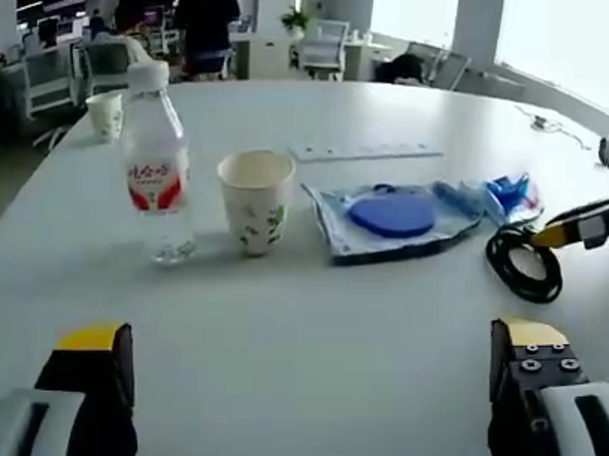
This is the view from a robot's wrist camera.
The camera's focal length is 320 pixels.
The paper cup seen at (266, 204) width in cm?
Answer: 5.6 cm
wondering how long the paper cup seen at (266, 204) is
Use cm.
Answer: 10.0 cm
Estimate how far from the lens the paper cup seen at (266, 204) is. Use cm.
Answer: 26.3 cm
Estimate how far from the lens the blue disc is. Use cm.
Answer: 35.0 cm
